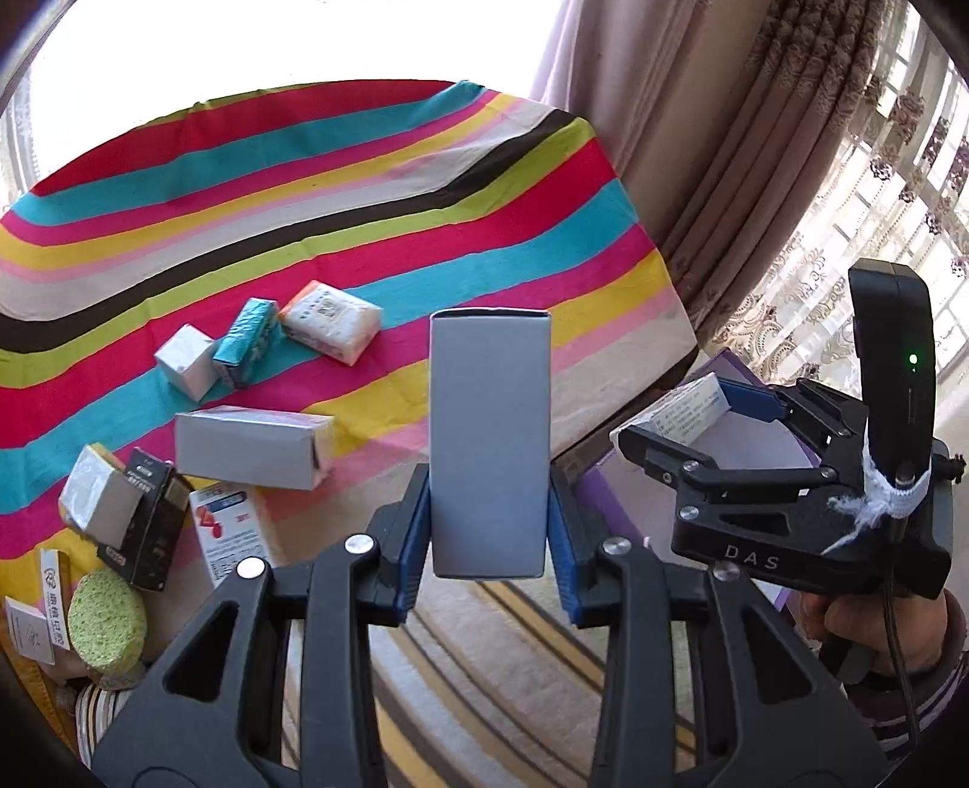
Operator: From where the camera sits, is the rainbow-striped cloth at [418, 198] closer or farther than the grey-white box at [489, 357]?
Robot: Farther.
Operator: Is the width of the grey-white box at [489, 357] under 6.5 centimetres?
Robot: Yes.
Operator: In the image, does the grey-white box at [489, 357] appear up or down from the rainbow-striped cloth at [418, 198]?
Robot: Down.
